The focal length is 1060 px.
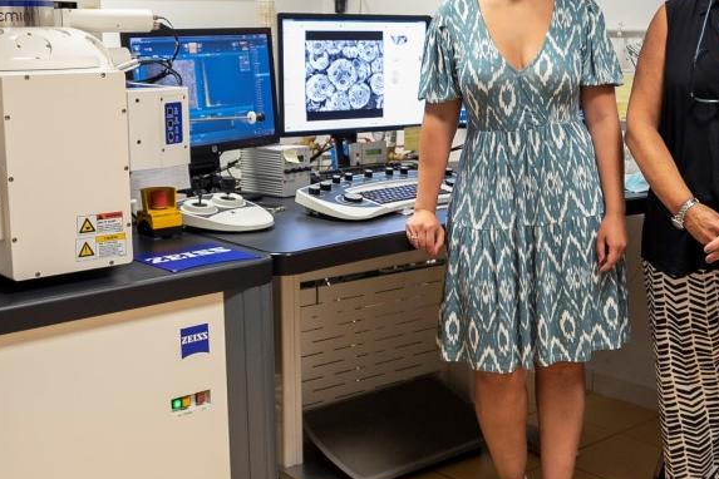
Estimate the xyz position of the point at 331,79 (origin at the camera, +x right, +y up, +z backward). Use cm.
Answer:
(-7, 43, -281)

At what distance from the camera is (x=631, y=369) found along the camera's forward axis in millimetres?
3311

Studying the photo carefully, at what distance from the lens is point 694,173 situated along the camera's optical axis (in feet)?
6.93

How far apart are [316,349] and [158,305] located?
119 centimetres

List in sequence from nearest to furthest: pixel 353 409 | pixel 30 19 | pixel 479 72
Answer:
pixel 30 19 < pixel 479 72 < pixel 353 409

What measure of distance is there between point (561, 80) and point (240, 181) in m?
0.99

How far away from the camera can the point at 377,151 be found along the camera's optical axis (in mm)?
3008

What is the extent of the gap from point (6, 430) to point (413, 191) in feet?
3.69

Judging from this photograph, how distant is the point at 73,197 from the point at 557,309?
3.38ft

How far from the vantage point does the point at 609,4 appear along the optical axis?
10.2ft

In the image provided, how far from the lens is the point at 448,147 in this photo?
233cm

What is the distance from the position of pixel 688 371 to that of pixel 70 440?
1235 millimetres

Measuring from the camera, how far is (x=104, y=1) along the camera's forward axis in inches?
139

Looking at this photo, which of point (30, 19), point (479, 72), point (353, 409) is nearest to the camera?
point (30, 19)

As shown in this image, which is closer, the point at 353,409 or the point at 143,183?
the point at 143,183

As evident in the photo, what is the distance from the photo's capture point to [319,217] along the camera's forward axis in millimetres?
2417

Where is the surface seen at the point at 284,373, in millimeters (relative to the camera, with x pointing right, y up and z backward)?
(-189, -343, -2772)

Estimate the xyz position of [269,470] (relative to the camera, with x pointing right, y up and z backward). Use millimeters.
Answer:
(-170, -446, -2089)

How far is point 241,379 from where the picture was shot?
2016 millimetres

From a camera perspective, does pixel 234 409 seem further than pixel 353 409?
No

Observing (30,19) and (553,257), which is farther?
(553,257)

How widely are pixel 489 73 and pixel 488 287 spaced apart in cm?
46

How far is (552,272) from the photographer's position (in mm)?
2243
